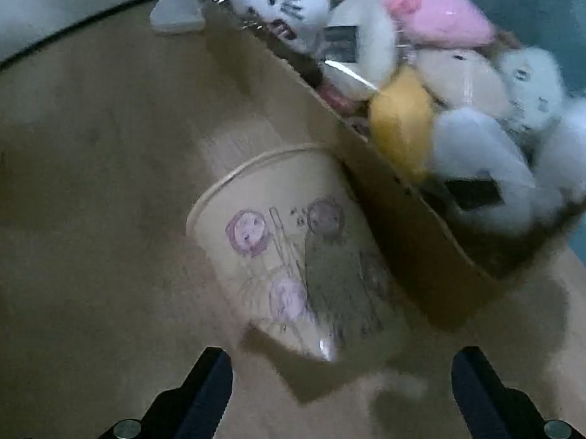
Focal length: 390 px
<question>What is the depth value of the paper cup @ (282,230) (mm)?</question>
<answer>132 mm from the camera.</answer>
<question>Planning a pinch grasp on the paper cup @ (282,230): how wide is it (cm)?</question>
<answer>Around 5.8 cm, I'd say.</answer>
